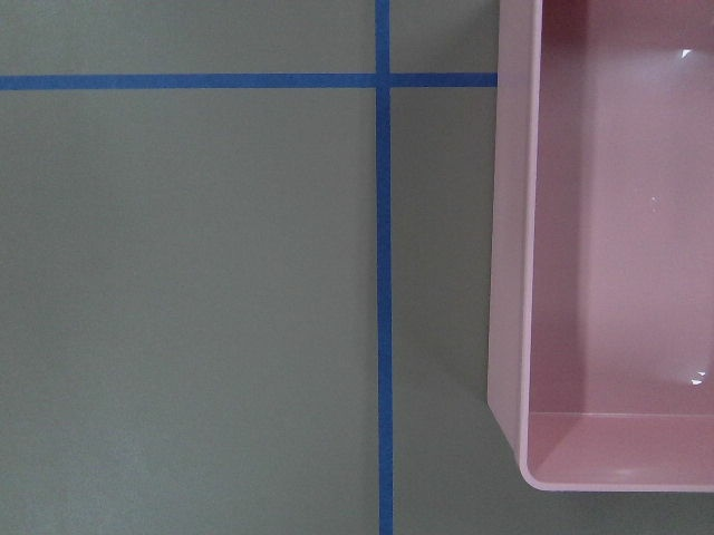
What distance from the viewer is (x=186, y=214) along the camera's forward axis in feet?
1.203

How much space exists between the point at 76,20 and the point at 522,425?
1.285ft

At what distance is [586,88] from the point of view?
1.193 feet

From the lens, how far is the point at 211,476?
0.374 m

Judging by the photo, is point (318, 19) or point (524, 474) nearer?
point (524, 474)

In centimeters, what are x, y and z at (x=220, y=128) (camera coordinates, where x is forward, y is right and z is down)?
(36.5, -9.6, -10.0)

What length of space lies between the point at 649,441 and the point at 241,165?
0.327 meters

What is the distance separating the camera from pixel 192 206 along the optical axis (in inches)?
14.43

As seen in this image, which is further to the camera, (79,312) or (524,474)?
(79,312)

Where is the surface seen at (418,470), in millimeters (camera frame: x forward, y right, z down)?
(375, 44, 145)

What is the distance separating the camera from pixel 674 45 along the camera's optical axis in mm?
363

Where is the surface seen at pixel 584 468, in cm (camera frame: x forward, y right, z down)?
(28.9, 12.6, 11.1)

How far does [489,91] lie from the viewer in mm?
365

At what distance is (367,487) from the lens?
0.375 metres

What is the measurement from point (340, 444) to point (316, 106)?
0.241 meters

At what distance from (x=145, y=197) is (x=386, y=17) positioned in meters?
0.211

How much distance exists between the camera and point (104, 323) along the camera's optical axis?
1.211 feet

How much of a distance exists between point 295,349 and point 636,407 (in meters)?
0.249

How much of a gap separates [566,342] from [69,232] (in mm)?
361

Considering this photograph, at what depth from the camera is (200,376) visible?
1.218ft
